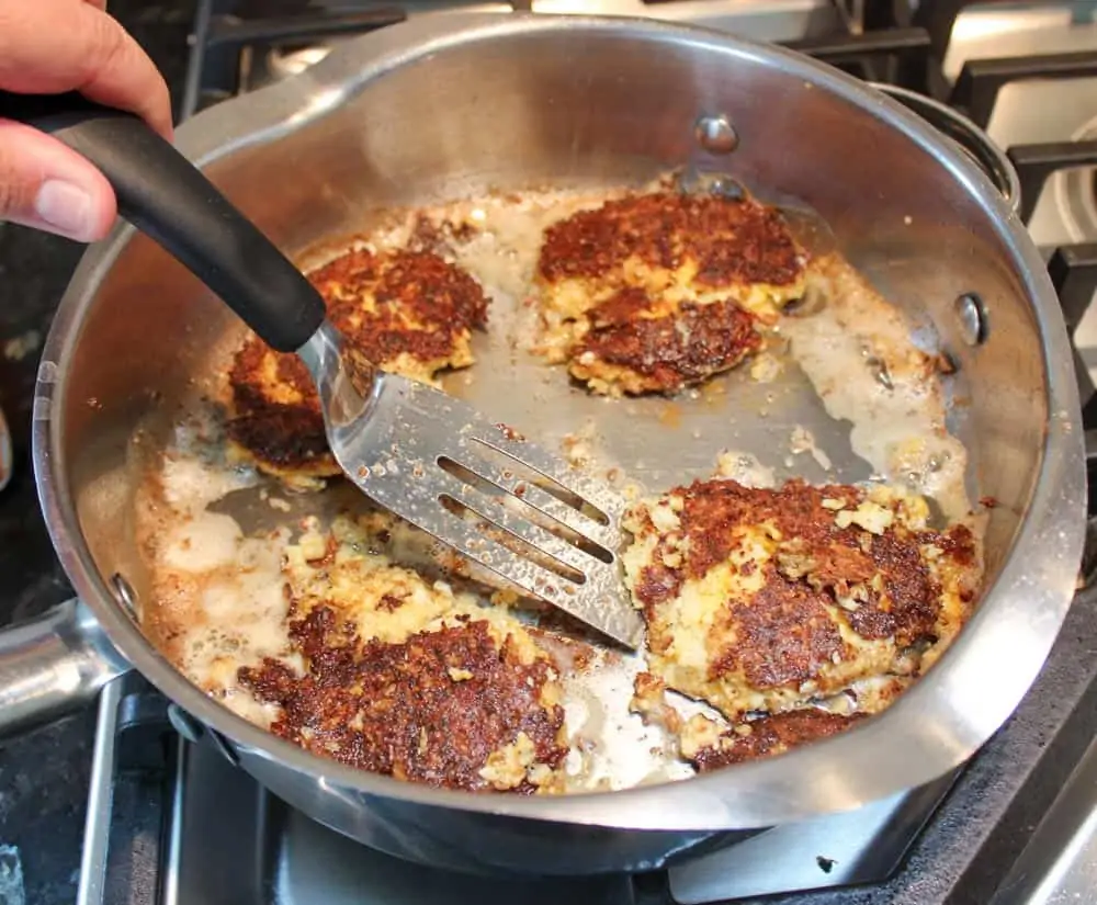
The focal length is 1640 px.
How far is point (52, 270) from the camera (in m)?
0.513
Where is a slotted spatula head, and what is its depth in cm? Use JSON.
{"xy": [477, 487], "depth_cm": 45.1}
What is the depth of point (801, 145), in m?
0.485
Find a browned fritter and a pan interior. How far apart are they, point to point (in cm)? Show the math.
Browned fritter: at (792, 589), depth ~ 43.3 cm
Pan interior: at (584, 151), depth ~ 51.0 cm
Difference across the image ~ 14.0 cm
Depth difference = 51.0 - 43.3 = 7.7 cm
Distance = sqrt(difference across the image**2 + depth difference**2) = sqrt(14.0**2 + 7.7**2) = 16.0 cm
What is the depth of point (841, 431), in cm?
47.6
